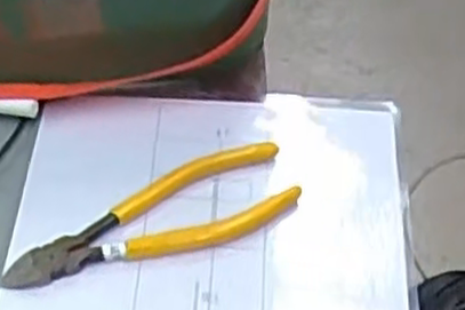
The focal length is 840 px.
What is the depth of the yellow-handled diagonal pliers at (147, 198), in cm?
46.4
